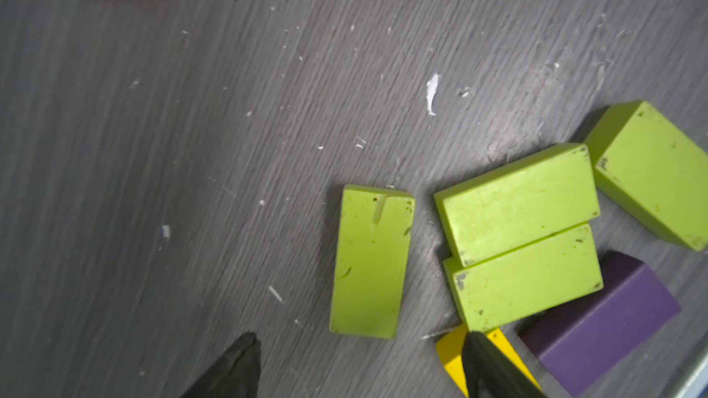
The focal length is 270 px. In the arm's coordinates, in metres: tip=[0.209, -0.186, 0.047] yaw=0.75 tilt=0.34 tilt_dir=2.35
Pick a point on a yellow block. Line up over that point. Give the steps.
Yellow block: pixel (452, 357)
Where the gripper would land: (358, 316)
Error right in the picture ≈ 0.042 m
Error up in the picture ≈ -0.021 m
Picture right, in the arm's axes = (cos(yaw), sin(yaw)) = (cos(0.75), sin(0.75)) = (0.732, 0.682)
Picture up, in the arm's axes = (-sin(yaw), cos(yaw)) = (-0.682, 0.732)
Move = error right × picture right + error up × picture up = 0.042 × (0.732, 0.682) + (-0.021) × (-0.682, 0.732) = (0.045, 0.013) m
New position = tip + move = (0.209, -0.186) + (0.045, 0.013) = (0.254, -0.173) m
Distance to move = √(0.045² + 0.013²) = 0.047 m
Lined up to begin with (within 0.02 m)? 0.047 ≥ 0.02, so no
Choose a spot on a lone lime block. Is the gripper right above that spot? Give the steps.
Lone lime block: pixel (371, 261)
Where the gripper would land: (358, 316)
Error right in the picture ≈ 0.006 m
Error up in the picture ≈ 0.022 m
Picture right, in the arm's axes = (cos(yaw), sin(yaw)) = (cos(0.75), sin(0.75)) = (0.732, 0.682)
Picture up, in the arm's axes = (-sin(yaw), cos(yaw)) = (-0.682, 0.732)
Move = error right × picture right + error up × picture up = 0.006 × (0.732, 0.682) + 0.022 × (-0.682, 0.732) = (-0.011, 0.020) m
New position = tip + move = (0.209, -0.186) + (-0.011, 0.020) = (0.198, -0.166) m
Distance to move = √((-0.011)² + 0.020²) = 0.023 m
Lined up (within 0.02 m)? 0.023 ≥ 0.02, so no
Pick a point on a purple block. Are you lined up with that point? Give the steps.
Purple block: pixel (604, 323)
Where the gripper would land: (358, 316)
Error right in the picture ≈ 0.107 m
Error up in the picture ≈ -0.005 m
Picture right, in the arm's axes = (cos(yaw), sin(yaw)) = (cos(0.75), sin(0.75)) = (0.732, 0.682)
Picture up, in the arm's axes = (-sin(yaw), cos(yaw)) = (-0.682, 0.732)
Move = error right × picture right + error up × picture up = 0.107 × (0.732, 0.682) + (-0.005) × (-0.682, 0.732) = (0.082, 0.069) m
New position = tip + move = (0.209, -0.186) + (0.082, 0.069) = (0.291, -0.117) m
Distance to move = √(0.082² + 0.069²) = 0.107 m
Lined up (within 0.02 m)? 0.107 ≥ 0.02, so no
